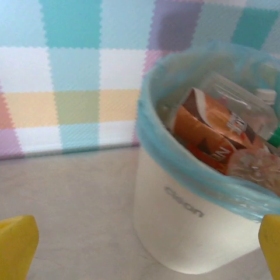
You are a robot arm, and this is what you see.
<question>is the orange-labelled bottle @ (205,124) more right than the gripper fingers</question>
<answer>Yep</answer>
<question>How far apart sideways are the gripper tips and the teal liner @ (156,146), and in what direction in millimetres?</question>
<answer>8mm to the right</answer>
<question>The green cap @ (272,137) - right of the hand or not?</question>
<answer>Yep</answer>
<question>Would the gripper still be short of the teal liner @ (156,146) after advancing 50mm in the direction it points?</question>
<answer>Yep</answer>
